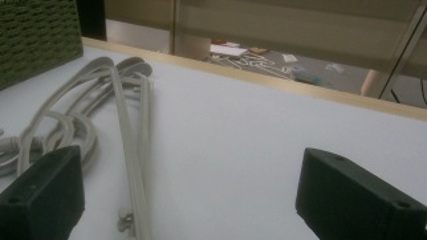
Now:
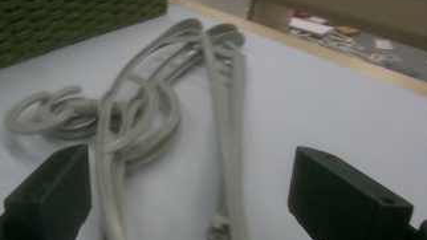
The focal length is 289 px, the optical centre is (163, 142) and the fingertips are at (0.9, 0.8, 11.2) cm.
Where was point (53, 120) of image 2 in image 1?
out of view
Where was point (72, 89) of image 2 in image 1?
out of view
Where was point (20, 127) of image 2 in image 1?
out of view
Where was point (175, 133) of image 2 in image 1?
[92, 154]
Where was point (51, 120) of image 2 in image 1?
out of view
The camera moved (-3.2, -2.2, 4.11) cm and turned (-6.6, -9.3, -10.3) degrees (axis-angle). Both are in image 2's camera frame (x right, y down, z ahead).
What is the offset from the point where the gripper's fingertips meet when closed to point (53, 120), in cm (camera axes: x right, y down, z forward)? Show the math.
Same point in image 1: out of view, so can't triangulate
Estimated depth ≈ 24.6 cm
Right of the camera = (x - centre x) × depth / focal length = (53 - 163) × 24.6 / 289 = -9.4 cm
Down from the camera = (y - centre y) × depth / focal length = (120 - 142) × 24.6 / 289 = -1.9 cm
From the fingertips = (right, down, depth) - fingertips = (-9.4, -1.9, 24.6) - (0.9, 0.8, 11.2) = (-10.3, -2.7, 13.4) cm
Between the fingers? no
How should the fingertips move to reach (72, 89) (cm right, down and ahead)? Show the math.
Same point in image 1: out of view, so can't triangulate
Estimated depth ≈ 29.1 cm
Right of the camera = (x - centre x) × depth / focal length = (72 - 163) × 29.1 / 289 = -9.2 cm
Down from the camera = (y - centre y) × depth / focal length = (89 - 142) × 29.1 / 289 = -5.3 cm
From the fingertips = (right, down, depth) - fingertips = (-9.2, -5.3, 29.1) - (0.9, 0.8, 11.2) = (-10.1, -6.1, 17.9) cm
Between the fingers? no
